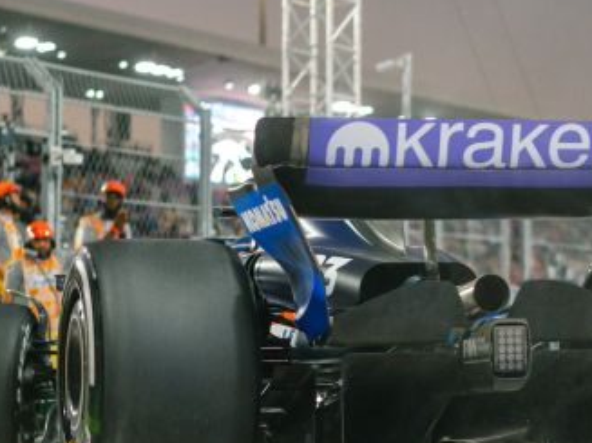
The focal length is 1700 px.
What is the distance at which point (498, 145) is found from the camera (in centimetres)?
550

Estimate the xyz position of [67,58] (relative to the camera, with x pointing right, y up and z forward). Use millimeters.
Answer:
(-5125, 3662, 38389)

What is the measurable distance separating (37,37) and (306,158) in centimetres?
3065

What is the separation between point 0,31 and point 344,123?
25406 mm

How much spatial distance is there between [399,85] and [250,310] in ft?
130

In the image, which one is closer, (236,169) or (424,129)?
(424,129)

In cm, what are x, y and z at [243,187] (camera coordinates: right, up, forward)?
(-18, 12, 571)

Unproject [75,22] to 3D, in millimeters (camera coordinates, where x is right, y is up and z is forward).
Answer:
(-4503, 4062, 34839)

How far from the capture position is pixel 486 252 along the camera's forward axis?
2166 centimetres

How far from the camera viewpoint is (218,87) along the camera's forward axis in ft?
139

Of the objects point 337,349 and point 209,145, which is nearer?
point 337,349

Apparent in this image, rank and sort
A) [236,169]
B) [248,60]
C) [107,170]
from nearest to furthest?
1. [236,169]
2. [107,170]
3. [248,60]

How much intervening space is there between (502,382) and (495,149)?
76 centimetres

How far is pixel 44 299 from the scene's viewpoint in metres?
13.2

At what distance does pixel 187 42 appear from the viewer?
125 feet

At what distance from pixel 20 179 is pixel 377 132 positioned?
44.4 feet

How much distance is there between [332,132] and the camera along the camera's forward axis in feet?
17.9

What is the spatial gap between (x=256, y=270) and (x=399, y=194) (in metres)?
0.98

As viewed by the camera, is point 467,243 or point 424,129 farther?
point 467,243

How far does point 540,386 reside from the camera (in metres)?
5.67

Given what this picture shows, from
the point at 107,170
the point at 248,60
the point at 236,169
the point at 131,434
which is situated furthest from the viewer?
the point at 248,60

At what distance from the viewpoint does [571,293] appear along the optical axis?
5654mm

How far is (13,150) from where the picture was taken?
18.2 m
